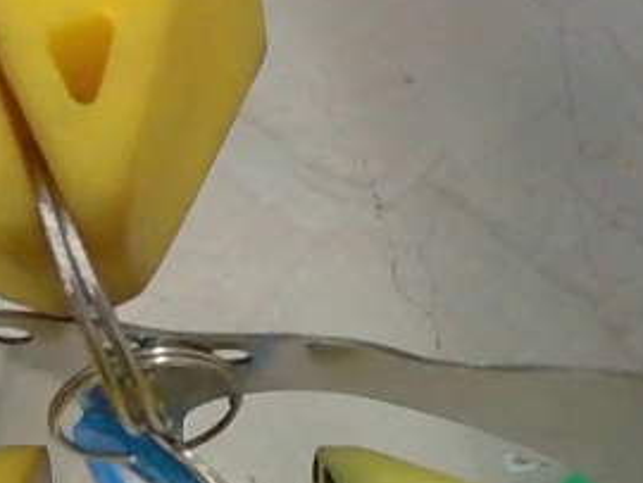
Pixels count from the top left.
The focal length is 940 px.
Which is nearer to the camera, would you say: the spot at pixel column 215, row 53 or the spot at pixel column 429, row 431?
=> The spot at pixel column 215, row 53
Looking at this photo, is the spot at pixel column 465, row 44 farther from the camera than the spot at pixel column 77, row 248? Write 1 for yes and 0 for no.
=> 1
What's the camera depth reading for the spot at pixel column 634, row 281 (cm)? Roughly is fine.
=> 29 cm
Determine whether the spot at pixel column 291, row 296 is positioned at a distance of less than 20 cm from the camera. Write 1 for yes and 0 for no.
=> 0
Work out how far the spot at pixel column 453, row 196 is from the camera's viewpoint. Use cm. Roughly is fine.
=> 31 cm
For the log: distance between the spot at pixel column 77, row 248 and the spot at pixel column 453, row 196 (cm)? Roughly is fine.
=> 25 cm
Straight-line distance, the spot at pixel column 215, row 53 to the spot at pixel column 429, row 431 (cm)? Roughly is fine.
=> 21 cm
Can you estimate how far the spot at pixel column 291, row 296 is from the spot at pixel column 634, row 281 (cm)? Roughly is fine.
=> 10 cm
